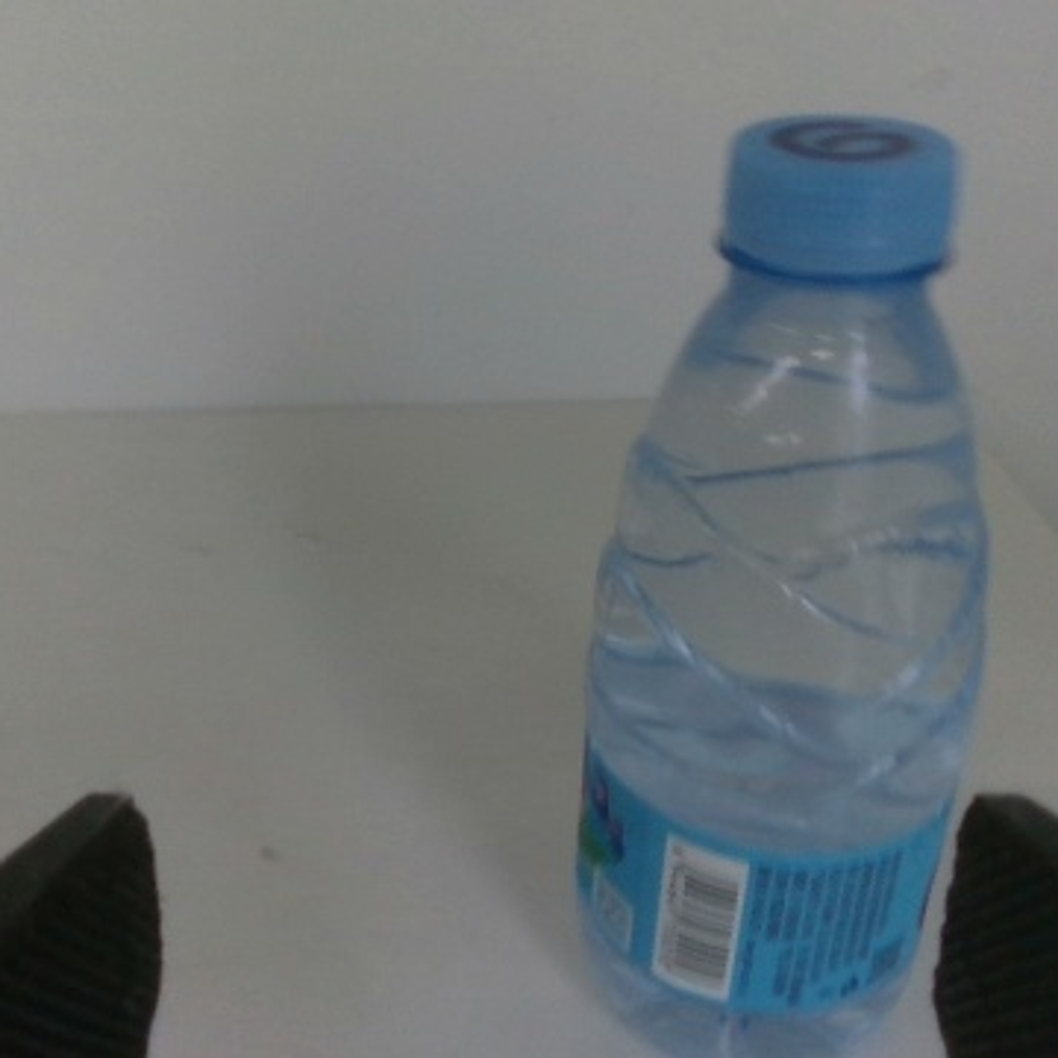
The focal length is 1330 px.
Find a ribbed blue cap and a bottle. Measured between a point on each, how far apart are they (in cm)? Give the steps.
Ribbed blue cap: pixel (841, 180), depth ≈ 17.4 cm
Bottle: pixel (794, 556), depth ≈ 19.5 cm
Difference in the image plane ≈ 5.0 cm
Depth difference = 19.5 - 17.4 = 2.1 cm
Distance = sqrt(difference in the image plane^2 + depth difference^2) = sqrt(5.0^2 + 2.1^2) = 5.4 cm
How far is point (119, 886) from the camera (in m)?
0.107
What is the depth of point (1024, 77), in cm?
43.5
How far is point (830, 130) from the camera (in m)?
0.188
